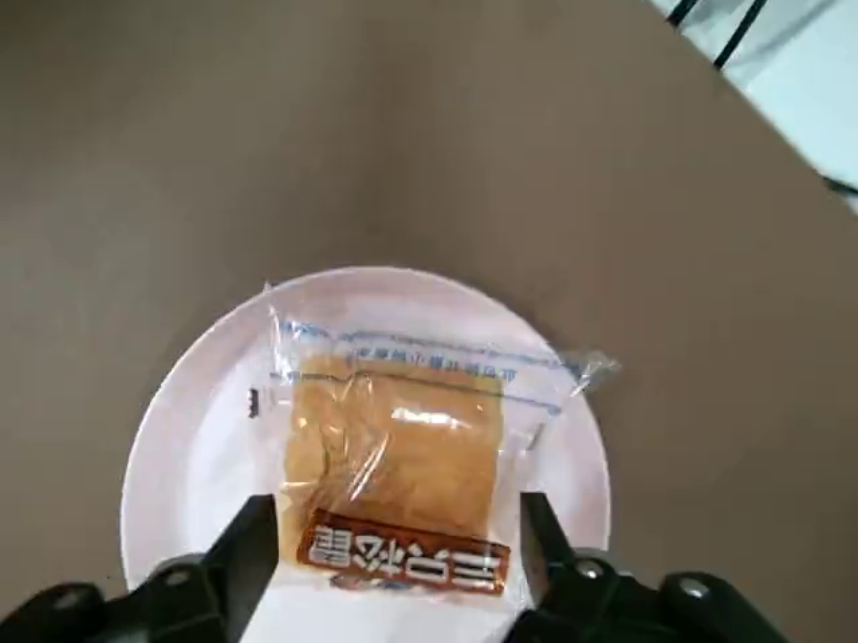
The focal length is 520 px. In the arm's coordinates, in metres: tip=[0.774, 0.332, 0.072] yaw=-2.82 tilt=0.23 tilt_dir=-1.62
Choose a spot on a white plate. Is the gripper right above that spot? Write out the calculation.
White plate: at (201, 456)
Spot straight below the gripper: (399, 481)
Gap right in the picture: about -0.080 m
Gap up in the picture: about 0.008 m
Picture right, in the arm's axes = (cos(yaw), sin(yaw)) = (cos(-2.82), sin(-2.82)) = (-0.949, -0.316)
Picture up, in the arm's axes = (-sin(yaw), cos(yaw)) = (0.316, -0.949)
Move = gap right * picture right + gap up * picture up = -0.080 * (-0.949, -0.316) + 0.008 * (0.316, -0.949) = (0.078, 0.018) m
New position = tip + move = (0.774, 0.332) + (0.078, 0.018) = (0.852, 0.350) m
Length of the move = sqrt(0.078^2 + 0.018^2) = 0.080 m
Lined up (within 0.02 m)? 0.080 >= 0.02, so no
